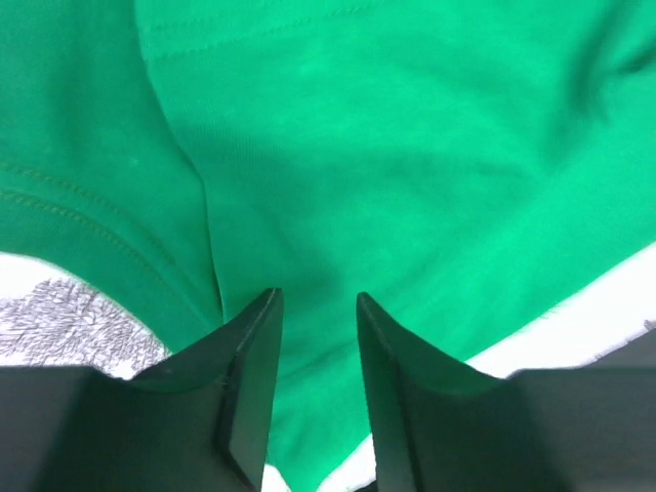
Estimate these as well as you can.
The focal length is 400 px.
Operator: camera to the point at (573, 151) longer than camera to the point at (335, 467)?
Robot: no
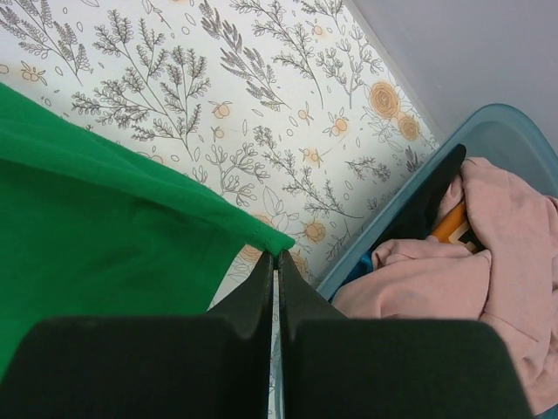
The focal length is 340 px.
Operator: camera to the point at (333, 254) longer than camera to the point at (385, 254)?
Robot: yes
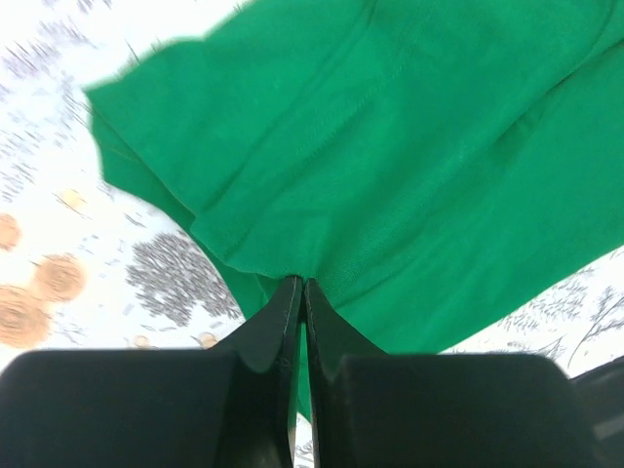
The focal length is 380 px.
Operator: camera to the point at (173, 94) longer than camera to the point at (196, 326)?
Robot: no
